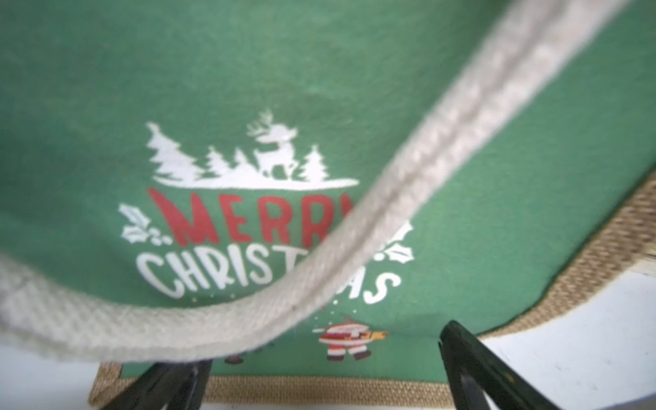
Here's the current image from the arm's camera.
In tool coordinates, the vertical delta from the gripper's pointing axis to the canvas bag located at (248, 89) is 8.6 cm up.
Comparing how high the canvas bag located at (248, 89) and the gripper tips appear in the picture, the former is higher.
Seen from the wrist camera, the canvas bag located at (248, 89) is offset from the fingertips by 1.7 cm left.
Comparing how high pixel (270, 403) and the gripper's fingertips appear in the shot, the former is lower.
